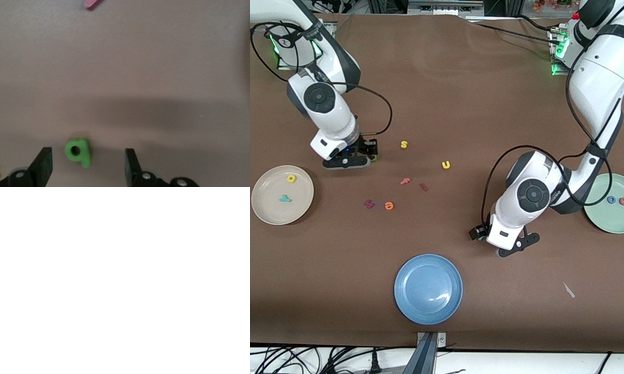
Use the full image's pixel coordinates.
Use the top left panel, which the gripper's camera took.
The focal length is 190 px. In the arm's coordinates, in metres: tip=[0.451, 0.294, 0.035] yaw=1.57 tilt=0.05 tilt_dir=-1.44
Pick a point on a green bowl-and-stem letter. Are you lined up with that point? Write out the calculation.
Green bowl-and-stem letter: at (77, 152)
Spot straight below the gripper: (93, 138)
Gap right in the image ≈ -0.019 m
Gap up in the image ≈ -0.016 m
Image right, in the arm's axes = (cos(yaw), sin(yaw)) = (cos(1.57), sin(1.57)) = (0.001, 1.000)
Image up, in the arm's axes = (-sin(yaw), cos(yaw)) = (-1.000, 0.001)
Move = gap right × image right + gap up × image up = -0.019 × (0.001, 1.000) + (-0.016) × (-1.000, 0.001) = (0.016, -0.019) m
Goal = tip + move = (0.451, 0.294) + (0.016, -0.019) = (0.467, 0.275) m
Distance to move = √(0.016² + (-0.019)²) = 0.025 m
Lined up (within 0.02 m)? 0.025 ≥ 0.02, so no
